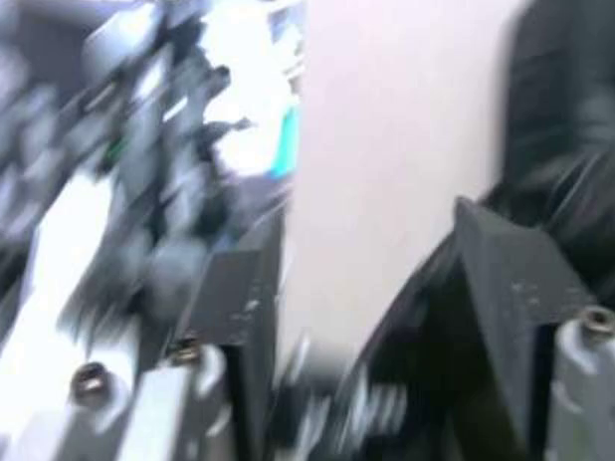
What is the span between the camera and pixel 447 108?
60.6 centimetres

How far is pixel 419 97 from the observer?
2.126 feet

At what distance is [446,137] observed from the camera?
604 millimetres

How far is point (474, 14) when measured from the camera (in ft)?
1.886

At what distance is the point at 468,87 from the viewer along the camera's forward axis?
57.8 cm
